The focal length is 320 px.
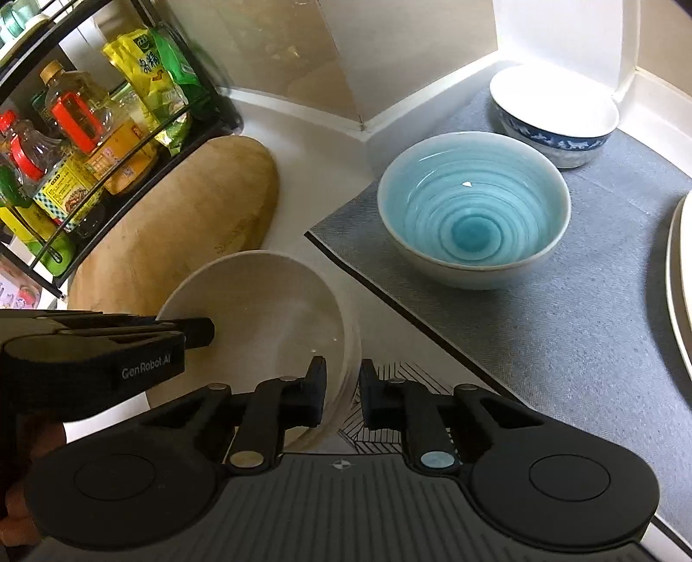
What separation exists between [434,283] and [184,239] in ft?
0.806

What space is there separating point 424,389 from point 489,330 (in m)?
0.112

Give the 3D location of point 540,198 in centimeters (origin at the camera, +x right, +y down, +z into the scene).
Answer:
(13.2, -5.9, 17.8)

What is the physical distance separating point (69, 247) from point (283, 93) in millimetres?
404

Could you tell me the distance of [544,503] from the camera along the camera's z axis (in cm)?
3.8

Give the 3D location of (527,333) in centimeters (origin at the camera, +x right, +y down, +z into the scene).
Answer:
(11.4, 2.7, 17.3)

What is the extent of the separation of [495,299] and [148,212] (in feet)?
1.354

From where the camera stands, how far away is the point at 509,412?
0.073m

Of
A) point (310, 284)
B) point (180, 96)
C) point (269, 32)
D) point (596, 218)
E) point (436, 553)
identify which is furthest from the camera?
point (180, 96)

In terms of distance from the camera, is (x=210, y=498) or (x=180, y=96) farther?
(x=180, y=96)

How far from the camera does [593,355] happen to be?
0.150 meters

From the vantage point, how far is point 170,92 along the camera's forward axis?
35.0 centimetres

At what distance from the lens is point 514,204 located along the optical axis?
203 mm

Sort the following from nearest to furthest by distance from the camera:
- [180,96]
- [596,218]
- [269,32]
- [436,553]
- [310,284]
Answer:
[436,553] → [310,284] → [596,218] → [269,32] → [180,96]

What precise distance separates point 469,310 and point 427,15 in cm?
24.8

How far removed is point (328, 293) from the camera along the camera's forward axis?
0.487ft

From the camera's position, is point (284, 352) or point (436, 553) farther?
point (284, 352)

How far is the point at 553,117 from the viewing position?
0.205 meters

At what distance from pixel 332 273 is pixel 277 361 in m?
0.087

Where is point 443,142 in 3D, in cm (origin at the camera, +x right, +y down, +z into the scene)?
(7.4, -10.6, 21.0)

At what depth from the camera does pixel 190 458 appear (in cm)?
5.3

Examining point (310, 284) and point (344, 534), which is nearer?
point (344, 534)

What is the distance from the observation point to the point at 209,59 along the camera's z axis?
0.366m
